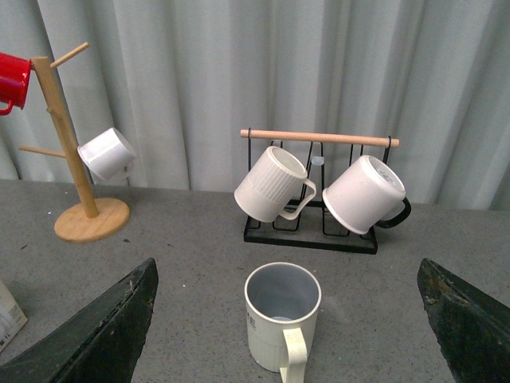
To aim the arm at the cup @ <282, 291>, jog it 2.5 cm right and 22.9 cm down.
The range from the camera to the cup @ <282, 291> is 39.1 cm.
